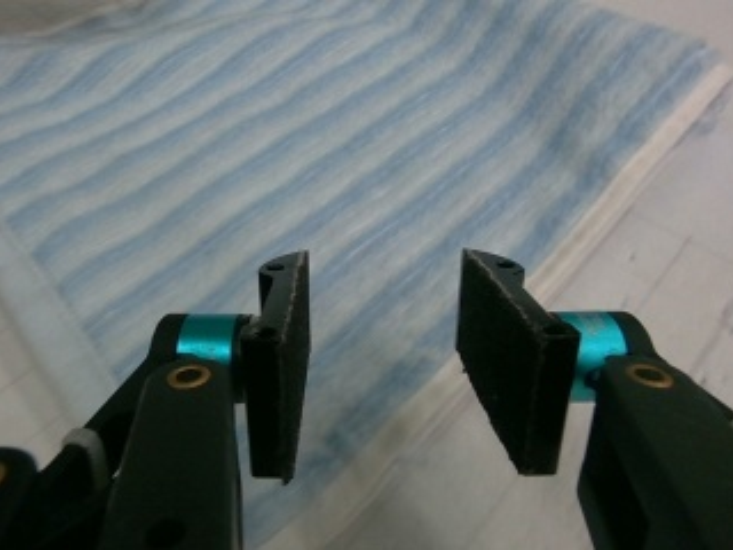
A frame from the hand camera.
the spot at 381,360 camera range: 13.9 centimeters
the spot at 321,468 z-depth: 12.2 centimeters
depth to the spot at 383,28: 24.7 centimeters
nearer to lens (the spot at 269,113 / the spot at 161,223): the spot at 161,223
